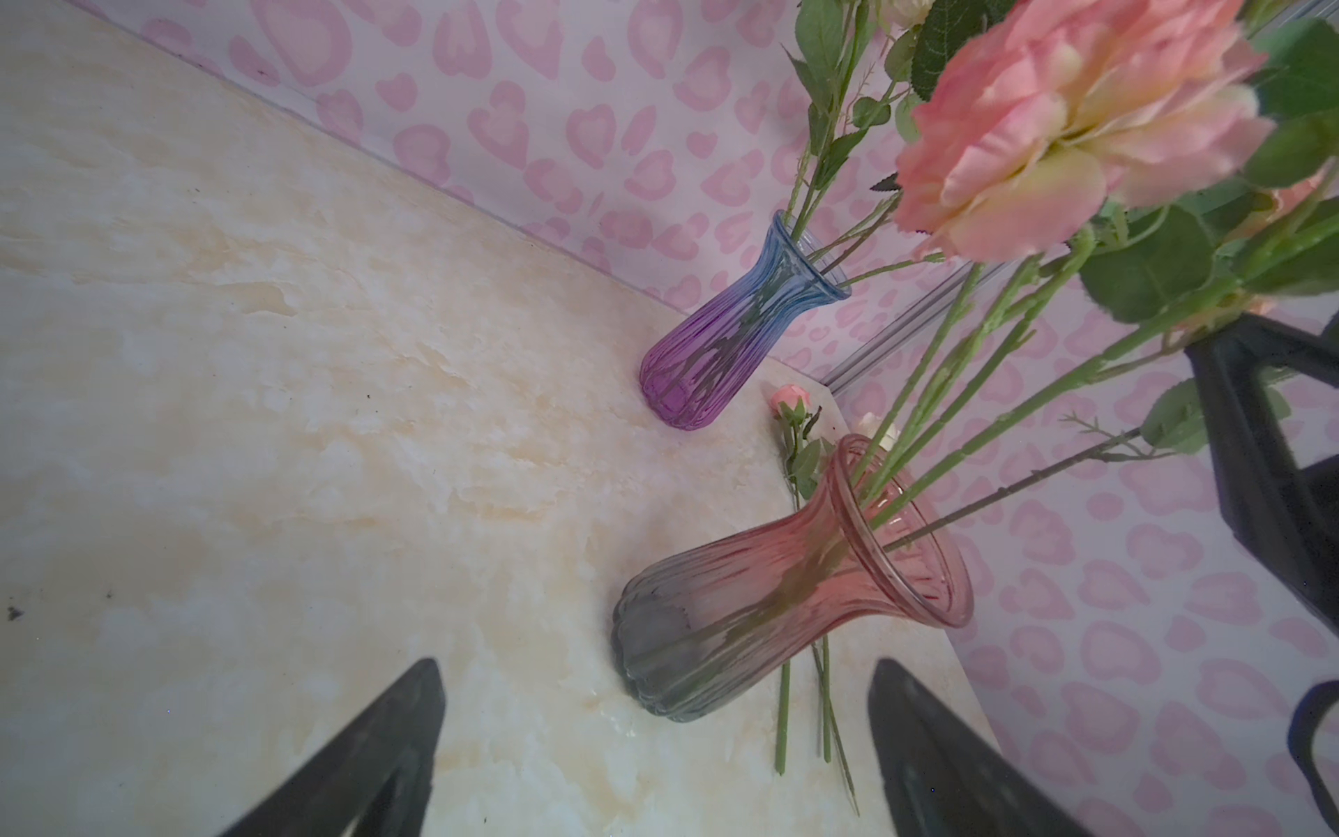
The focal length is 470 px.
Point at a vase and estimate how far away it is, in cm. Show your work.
Location: (727, 608)
Opposite edges: (643, 705), (933, 512)
Apparent span = sqrt((933 - 643)**2 + (705 - 512)**2) = 348 px
Actual span ~ 21.9 cm
Depth = focal length * actual span / apparent span = 470 * 21.9 / 348 = 29.6 cm
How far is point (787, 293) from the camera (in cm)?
42.5
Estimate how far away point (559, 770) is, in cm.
27.9
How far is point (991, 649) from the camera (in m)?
0.68
